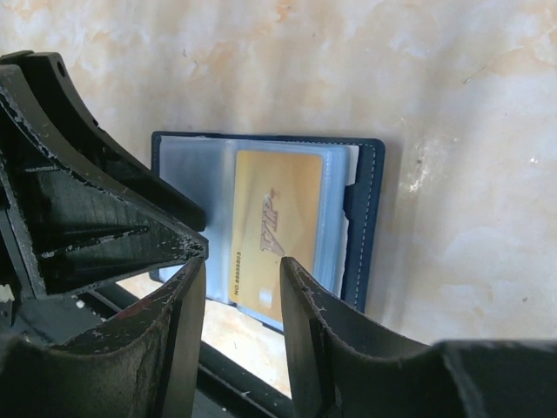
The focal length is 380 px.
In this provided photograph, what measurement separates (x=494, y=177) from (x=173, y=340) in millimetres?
142

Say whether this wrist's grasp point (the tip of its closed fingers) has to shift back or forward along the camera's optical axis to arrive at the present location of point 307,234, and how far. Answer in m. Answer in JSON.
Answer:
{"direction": "forward", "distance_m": 0.030}

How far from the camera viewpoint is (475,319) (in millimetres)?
168

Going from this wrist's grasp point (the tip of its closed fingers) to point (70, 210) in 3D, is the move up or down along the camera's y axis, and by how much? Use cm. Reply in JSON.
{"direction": "up", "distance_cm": 2.1}

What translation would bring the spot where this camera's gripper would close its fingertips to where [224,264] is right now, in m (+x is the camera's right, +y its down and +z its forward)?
(-0.018, 0.011, 0.071)

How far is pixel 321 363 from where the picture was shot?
6.8cm

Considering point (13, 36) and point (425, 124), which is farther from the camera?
point (13, 36)

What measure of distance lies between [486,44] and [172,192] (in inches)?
6.38

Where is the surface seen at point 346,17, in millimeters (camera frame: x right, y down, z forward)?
(32, -91, 181)

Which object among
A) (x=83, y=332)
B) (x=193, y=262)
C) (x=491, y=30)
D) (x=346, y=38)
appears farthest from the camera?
(x=83, y=332)

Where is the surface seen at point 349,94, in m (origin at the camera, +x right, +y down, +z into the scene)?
(0.034, -0.055, 0.184)

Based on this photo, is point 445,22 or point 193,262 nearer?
point 193,262

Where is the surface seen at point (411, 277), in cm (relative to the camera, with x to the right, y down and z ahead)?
(6.1, 3.2, 17.9)

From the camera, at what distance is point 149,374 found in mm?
61

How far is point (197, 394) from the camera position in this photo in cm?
25.5

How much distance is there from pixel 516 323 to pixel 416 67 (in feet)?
0.380

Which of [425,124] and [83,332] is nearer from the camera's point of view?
[425,124]

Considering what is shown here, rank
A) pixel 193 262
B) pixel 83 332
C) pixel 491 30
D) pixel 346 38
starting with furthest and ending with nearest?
pixel 83 332 → pixel 346 38 → pixel 491 30 → pixel 193 262

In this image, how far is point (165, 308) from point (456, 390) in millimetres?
71

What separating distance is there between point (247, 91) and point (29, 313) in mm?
324

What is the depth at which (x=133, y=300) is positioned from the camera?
11.12 inches

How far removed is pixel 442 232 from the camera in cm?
17.0

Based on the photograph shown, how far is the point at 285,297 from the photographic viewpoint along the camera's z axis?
128mm

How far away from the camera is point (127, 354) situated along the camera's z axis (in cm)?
5.6

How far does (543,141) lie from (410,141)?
48 millimetres

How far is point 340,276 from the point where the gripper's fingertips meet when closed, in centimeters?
5.1

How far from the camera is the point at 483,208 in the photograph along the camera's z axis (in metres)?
0.162
